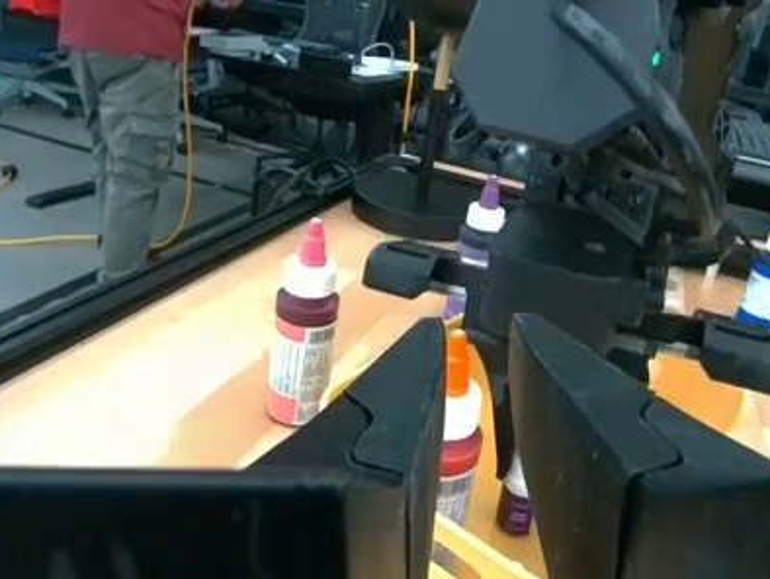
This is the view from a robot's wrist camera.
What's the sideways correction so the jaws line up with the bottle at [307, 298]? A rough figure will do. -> 7cm left
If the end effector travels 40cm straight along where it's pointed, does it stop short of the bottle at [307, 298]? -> no
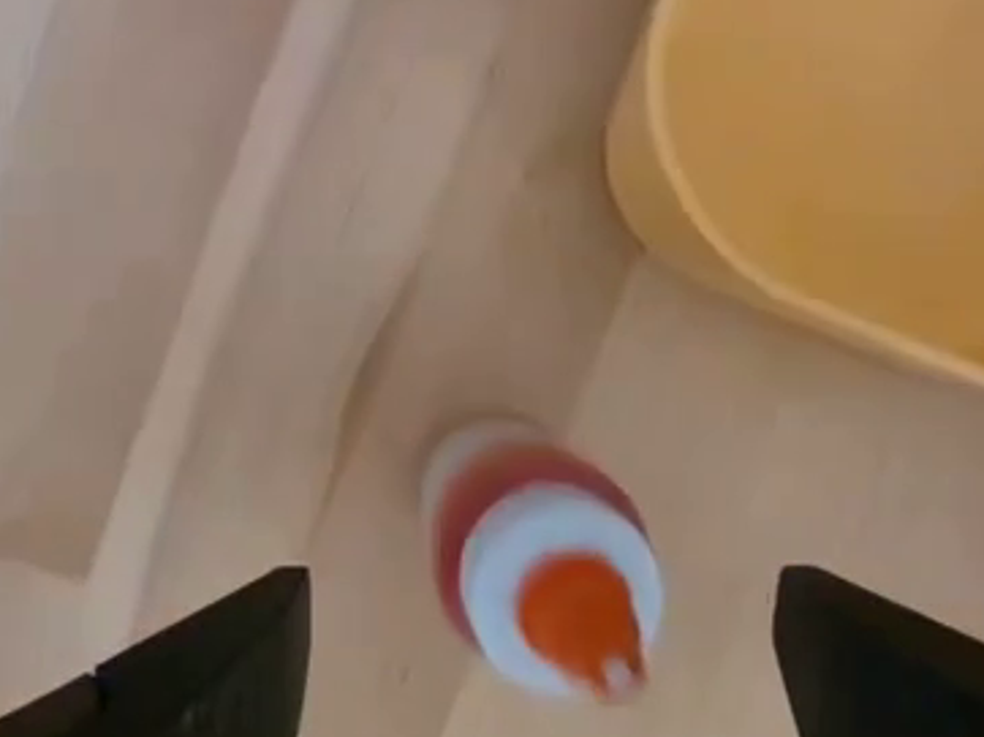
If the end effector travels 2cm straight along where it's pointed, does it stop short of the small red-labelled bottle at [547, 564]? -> no
